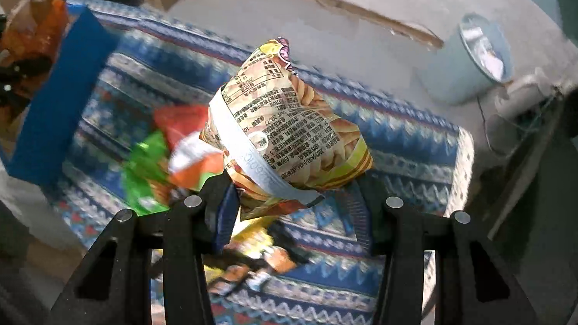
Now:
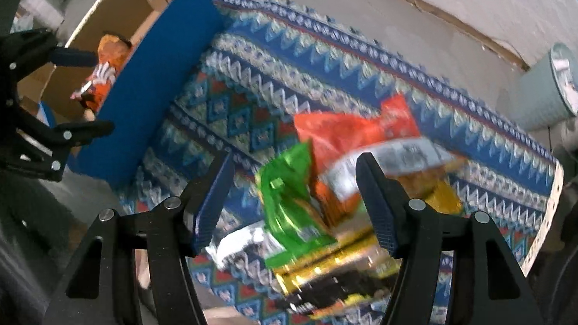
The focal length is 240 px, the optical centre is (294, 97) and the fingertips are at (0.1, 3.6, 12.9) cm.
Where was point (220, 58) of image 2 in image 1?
[108, 73]
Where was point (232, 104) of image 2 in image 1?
[116, 110]
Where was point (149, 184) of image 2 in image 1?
[66, 184]
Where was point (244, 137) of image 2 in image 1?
[126, 136]
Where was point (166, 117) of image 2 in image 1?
[74, 128]
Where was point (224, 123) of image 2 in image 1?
[112, 126]
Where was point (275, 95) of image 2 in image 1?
[147, 98]
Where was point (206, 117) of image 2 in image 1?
[99, 122]
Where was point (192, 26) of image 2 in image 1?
[87, 49]
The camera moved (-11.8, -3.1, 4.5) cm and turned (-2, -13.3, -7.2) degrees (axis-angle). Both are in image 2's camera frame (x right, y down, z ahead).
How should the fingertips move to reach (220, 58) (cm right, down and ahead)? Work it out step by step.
Match in image 1: (108, 73)
Lens distortion: too large to triangulate
Depth ~ 32.1 cm
Right of the camera ~ -10.3 cm
Down from the camera ~ -5.4 cm
From the fingertips = (right, down, depth) - fingertips = (-10.3, -5.4, 32.1) - (0.1, 3.6, 12.9) = (-10.4, -9.0, 19.2) cm
Is that point where the fingertips would close? no
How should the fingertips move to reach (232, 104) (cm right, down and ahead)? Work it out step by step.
Match in image 1: (116, 110)
Lens distortion: too large to triangulate
Depth ~ 30.5 cm
Right of the camera ~ -8.0 cm
Down from the camera ~ 1.0 cm
From the fingertips = (right, down, depth) - fingertips = (-8.0, 1.0, 30.5) - (0.1, 3.6, 12.9) = (-8.1, -2.6, 17.6) cm
Is that point where the fingertips would close? no
